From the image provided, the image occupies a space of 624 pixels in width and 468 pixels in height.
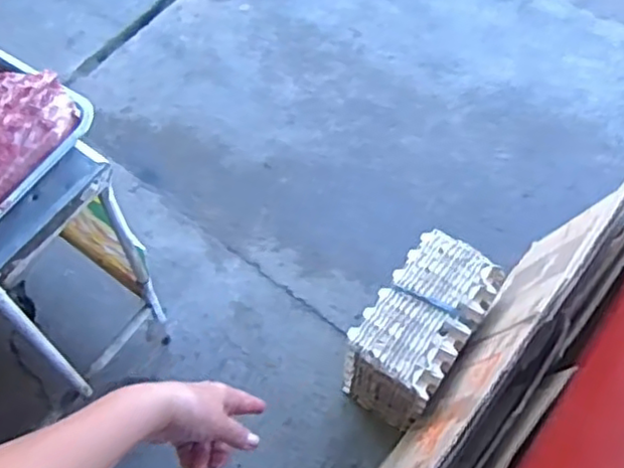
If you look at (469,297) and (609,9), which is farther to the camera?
(609,9)

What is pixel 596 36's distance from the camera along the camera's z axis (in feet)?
6.27

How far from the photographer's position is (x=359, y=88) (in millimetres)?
1786

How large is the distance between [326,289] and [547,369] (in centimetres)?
64.5

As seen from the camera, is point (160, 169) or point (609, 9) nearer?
point (160, 169)

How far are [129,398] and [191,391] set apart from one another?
62mm

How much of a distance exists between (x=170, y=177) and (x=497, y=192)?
793 mm

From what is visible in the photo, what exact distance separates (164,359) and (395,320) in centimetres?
52.2

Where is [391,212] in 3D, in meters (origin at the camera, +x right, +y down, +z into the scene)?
(0.183, -0.055, 1.645)

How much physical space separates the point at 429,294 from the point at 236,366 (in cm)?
46.8

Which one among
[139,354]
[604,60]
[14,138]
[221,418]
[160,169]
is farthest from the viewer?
[604,60]

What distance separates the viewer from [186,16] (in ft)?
6.27

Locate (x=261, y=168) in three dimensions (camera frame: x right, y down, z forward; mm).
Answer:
(-135, -167, 1660)

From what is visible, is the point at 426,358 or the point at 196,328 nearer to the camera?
the point at 426,358

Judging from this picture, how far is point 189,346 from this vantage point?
4.756 ft

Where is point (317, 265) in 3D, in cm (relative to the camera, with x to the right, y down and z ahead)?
(0.5, 6.9, 154.7)

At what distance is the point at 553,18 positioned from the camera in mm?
1945

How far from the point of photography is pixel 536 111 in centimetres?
179.0

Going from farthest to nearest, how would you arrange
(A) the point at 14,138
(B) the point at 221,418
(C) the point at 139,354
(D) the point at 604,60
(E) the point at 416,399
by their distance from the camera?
1. (D) the point at 604,60
2. (C) the point at 139,354
3. (E) the point at 416,399
4. (A) the point at 14,138
5. (B) the point at 221,418

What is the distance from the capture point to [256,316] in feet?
4.95

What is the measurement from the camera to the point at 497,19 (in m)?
1.96

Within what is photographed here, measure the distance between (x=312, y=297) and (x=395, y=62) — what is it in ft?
2.34

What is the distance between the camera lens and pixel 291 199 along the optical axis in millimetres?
1647
